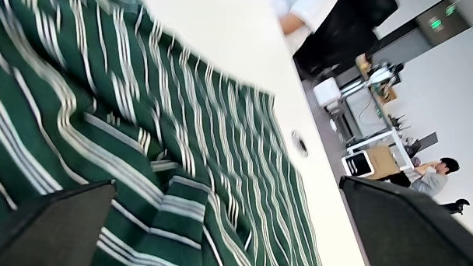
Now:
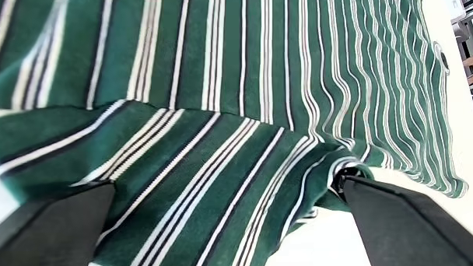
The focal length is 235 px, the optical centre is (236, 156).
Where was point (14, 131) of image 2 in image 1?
out of view
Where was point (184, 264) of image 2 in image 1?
out of view
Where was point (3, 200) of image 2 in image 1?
out of view
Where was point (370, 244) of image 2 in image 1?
on the gripper
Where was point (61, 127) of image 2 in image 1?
out of view
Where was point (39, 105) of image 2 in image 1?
out of view
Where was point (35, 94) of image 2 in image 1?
out of view
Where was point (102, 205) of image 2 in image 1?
on the gripper
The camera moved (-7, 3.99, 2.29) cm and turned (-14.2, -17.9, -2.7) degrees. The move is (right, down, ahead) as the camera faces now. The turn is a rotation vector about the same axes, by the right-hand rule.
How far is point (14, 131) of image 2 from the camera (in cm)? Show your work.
Same point in image 1: out of view, so can't triangulate
Depth ≈ 7.7 cm
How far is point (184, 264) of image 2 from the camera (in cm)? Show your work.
Same point in image 1: out of view, so can't triangulate
Depth ≈ 10.5 cm
